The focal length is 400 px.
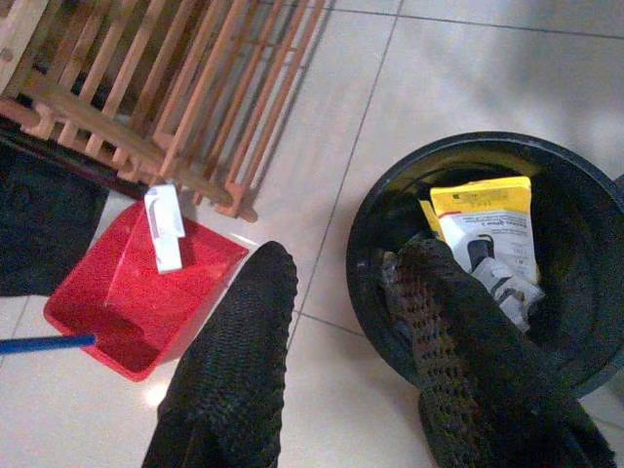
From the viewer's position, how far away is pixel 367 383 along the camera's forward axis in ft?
1.986

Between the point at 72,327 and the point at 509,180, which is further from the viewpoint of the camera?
the point at 72,327

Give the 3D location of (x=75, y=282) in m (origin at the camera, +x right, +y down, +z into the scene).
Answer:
(-0.419, 0.083, 0.696)

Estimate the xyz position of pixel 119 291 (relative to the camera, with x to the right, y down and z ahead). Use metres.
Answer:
(-0.361, 0.104, 0.737)

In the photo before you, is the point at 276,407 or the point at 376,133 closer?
the point at 276,407

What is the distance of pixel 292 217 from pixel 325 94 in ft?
0.759

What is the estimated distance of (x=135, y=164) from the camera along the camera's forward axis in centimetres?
50.9

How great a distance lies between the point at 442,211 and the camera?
49.2cm

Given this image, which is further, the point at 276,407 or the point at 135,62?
the point at 135,62

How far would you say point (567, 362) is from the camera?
39.5cm

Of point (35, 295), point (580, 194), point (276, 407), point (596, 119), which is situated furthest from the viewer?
point (35, 295)

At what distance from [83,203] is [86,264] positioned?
0.129 meters

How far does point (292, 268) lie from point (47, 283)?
0.833 metres

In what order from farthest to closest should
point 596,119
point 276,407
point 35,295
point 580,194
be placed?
point 35,295, point 596,119, point 580,194, point 276,407

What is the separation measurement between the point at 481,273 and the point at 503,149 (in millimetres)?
157

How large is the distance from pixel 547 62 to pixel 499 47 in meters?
0.077

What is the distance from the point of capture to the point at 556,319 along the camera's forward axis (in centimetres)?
43.9

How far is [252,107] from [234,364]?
707mm

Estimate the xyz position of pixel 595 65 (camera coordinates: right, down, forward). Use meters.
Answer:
(0.430, -0.260, 0.609)

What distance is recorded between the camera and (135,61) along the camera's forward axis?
1.455 feet

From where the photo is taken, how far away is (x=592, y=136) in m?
0.591

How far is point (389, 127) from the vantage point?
675 mm

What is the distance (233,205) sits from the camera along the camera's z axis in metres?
0.638
